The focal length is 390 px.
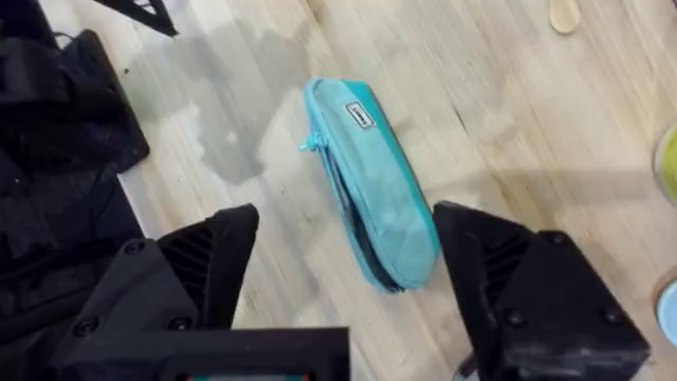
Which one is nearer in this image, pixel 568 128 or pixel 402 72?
pixel 568 128

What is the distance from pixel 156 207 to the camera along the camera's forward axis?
0.540m

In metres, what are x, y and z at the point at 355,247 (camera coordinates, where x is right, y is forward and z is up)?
(0.012, 0.373, -0.060)

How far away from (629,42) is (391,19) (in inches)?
9.07

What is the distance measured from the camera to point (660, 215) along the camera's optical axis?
1.196 feet

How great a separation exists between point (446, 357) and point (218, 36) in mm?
476

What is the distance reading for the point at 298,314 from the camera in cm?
48.7

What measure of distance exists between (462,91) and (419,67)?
0.054 metres

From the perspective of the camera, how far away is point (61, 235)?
5.896 feet

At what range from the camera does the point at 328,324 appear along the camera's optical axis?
47.5 centimetres

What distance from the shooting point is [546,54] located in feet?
1.261

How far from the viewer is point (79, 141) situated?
0.901ft

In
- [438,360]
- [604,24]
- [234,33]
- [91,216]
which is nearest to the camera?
[604,24]

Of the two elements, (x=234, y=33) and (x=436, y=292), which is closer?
(x=436, y=292)

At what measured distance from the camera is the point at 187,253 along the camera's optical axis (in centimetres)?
14.8

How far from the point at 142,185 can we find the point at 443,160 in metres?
0.412

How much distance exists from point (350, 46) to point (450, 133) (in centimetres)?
15.1

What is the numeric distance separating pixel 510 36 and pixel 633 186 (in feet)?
0.618

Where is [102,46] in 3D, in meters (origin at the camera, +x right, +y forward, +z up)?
(-0.342, 0.548, 0.197)

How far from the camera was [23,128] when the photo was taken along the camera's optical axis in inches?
10.02

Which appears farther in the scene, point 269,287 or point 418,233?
point 269,287

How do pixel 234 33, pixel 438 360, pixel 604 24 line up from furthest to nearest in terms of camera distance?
pixel 234 33, pixel 438 360, pixel 604 24

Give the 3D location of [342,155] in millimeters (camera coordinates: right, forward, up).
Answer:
(-1, 357, 28)
